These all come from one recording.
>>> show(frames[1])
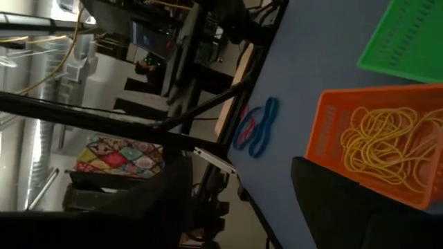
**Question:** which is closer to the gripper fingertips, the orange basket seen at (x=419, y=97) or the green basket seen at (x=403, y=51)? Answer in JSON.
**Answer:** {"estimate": "orange basket"}

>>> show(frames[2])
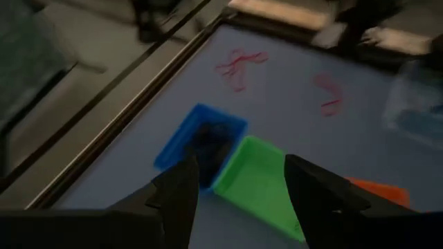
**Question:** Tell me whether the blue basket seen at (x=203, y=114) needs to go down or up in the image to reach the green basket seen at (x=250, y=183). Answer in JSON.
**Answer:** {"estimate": "down"}

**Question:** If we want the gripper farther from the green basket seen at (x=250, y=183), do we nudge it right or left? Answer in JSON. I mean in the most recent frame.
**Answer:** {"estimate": "left"}

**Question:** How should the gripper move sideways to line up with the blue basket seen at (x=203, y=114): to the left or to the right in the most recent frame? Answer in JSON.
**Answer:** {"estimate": "left"}

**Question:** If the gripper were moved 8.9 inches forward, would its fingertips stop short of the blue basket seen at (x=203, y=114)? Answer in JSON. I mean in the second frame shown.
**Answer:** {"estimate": true}

